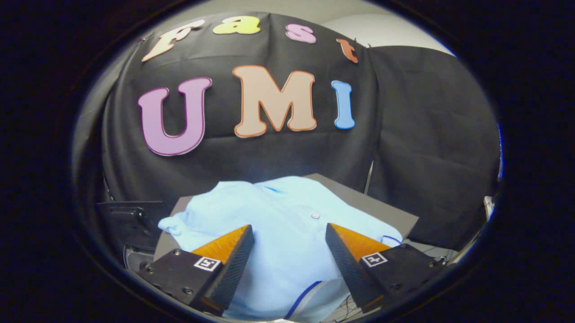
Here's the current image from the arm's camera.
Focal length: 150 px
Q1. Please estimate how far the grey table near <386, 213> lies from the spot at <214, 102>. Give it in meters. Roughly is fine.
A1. approx. 0.56 meters

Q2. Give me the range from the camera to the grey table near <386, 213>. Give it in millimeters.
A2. approx. 188 millimeters

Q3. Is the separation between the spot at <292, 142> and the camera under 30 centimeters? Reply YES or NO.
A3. NO

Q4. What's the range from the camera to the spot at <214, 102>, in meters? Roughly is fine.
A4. approx. 0.40 meters

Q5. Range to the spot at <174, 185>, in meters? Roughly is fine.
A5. approx. 0.41 meters

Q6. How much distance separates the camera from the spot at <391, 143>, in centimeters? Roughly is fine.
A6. approx. 83 centimeters

